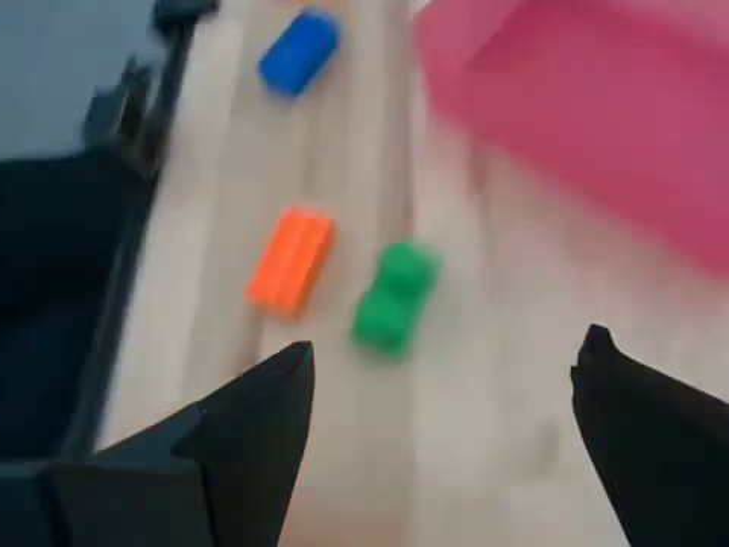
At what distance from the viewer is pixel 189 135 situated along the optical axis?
383mm

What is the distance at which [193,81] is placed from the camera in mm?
406

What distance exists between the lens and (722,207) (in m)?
0.290

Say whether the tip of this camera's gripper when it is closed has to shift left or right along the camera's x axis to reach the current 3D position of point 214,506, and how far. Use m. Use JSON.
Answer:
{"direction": "left", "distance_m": 0.035}

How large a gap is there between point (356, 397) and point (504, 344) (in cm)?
9.2

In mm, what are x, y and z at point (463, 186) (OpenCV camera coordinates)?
(67, -59, 326)

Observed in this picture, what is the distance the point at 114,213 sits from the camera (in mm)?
365

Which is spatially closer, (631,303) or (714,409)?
(714,409)

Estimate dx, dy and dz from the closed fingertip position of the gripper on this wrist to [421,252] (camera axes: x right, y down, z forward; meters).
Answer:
(0.016, -0.031, 0.171)

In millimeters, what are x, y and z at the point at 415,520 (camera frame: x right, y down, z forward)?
(27, 129, 254)

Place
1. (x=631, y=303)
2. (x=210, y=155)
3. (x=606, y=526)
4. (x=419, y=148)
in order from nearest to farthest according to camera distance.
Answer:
(x=606, y=526) → (x=631, y=303) → (x=419, y=148) → (x=210, y=155)

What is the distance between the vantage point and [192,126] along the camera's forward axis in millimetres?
387

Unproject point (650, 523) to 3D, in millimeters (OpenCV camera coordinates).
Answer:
(45, 40, 74)

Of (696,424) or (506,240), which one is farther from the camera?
(506,240)

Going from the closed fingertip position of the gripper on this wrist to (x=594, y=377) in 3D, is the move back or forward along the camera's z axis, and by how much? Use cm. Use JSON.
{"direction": "back", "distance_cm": 1.9}

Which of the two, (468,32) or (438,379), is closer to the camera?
(438,379)

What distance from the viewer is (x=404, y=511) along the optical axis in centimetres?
25.6

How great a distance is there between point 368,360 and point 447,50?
228 millimetres

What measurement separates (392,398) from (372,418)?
16mm

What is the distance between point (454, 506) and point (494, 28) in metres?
0.337

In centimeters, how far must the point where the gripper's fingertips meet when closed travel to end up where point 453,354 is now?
18.2

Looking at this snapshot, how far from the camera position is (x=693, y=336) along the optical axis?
0.868 feet

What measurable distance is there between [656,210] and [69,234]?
404 millimetres

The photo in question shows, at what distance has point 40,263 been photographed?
370 millimetres

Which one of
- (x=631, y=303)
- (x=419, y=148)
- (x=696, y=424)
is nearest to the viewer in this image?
(x=696, y=424)

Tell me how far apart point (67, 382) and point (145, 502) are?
353 millimetres

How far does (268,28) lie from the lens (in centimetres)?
41.7
